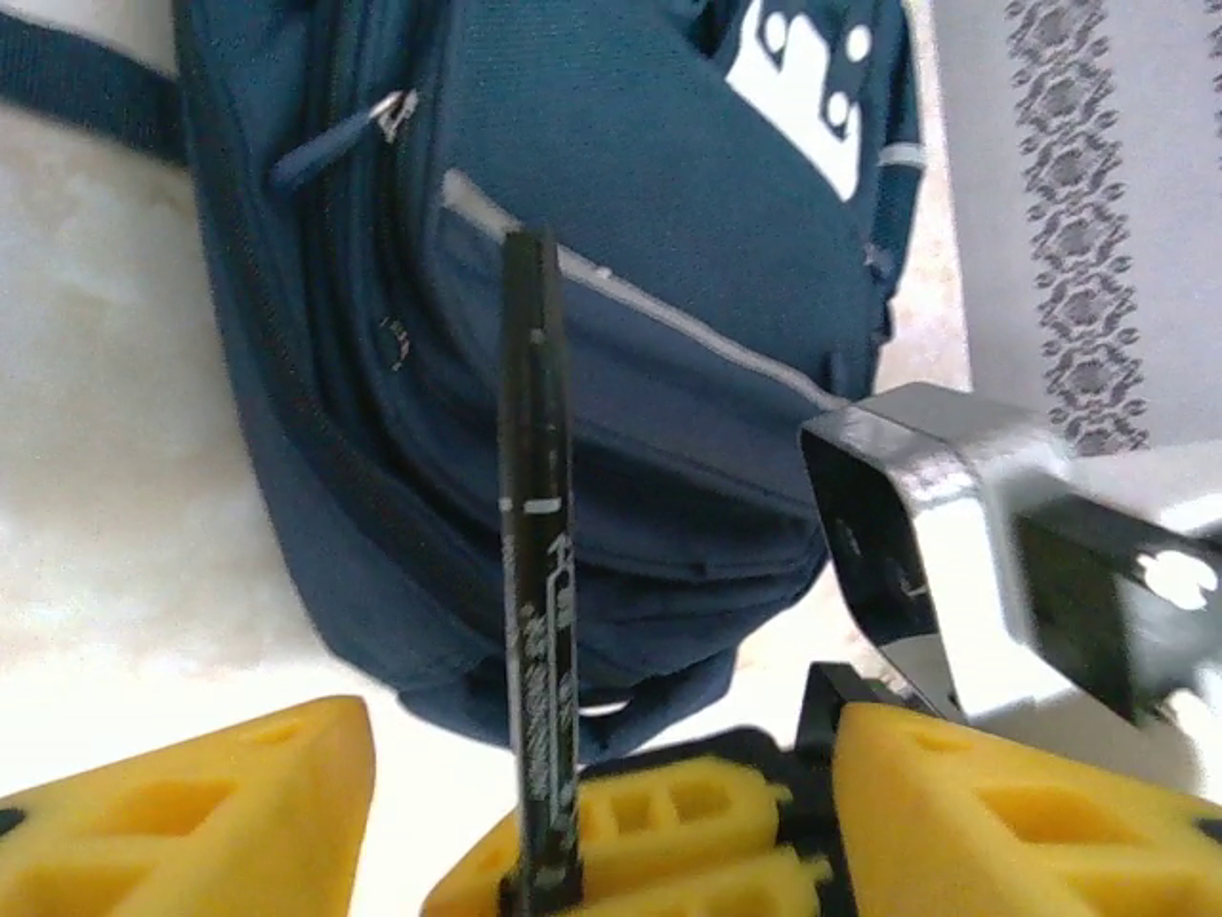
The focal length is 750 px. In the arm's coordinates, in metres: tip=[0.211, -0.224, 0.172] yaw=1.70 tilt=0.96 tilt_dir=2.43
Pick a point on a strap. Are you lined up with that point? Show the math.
Strap: pixel (62, 75)
Where the gripper would land if lowered straight down: (553, 727)
Error right in the image ≈ -0.039 m
Error up in the image ≈ 0.143 m
Image right, in the arm's axes = (cos(yaw), sin(yaw)) = (cos(1.70), sin(1.70)) = (-0.129, 0.992)
Image up, in the arm's axes = (-sin(yaw), cos(yaw)) = (-0.992, -0.129)
Move = error right × image right + error up × image up = -0.039 × (-0.129, 0.992) + 0.143 × (-0.992, -0.129) = (-0.137, -0.057) m
Target = tip + move = (0.211, -0.224) + (-0.137, -0.057) = (0.074, -0.281) m
Length of the move = √((-0.137)² + (-0.057)²) = 0.148 m
Lined up (within 0.02 m)? 0.148 ≥ 0.02, so no
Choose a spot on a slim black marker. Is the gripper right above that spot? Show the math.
Slim black marker: pixel (537, 463)
Where the gripper would land if lowered straight down: (553, 727)
Error right in the image ≈ -0.012 m
Error up in the image ≈ 0.034 m
Image right, in the arm's axes = (cos(yaw), sin(yaw)) = (cos(1.70), sin(1.70)) = (-0.129, 0.992)
Image up, in the arm's axes = (-sin(yaw), cos(yaw)) = (-0.992, -0.129)
Move = error right × image right + error up × image up = -0.012 × (-0.129, 0.992) + 0.034 × (-0.992, -0.129) = (-0.032, -0.016) m
Target = tip + move = (0.211, -0.224) + (-0.032, -0.016) = (0.179, -0.240) m
Length of the move = √((-0.032)² + (-0.016)²) = 0.036 m
Lined up (within 0.02 m)? 0.036 ≥ 0.02, so no
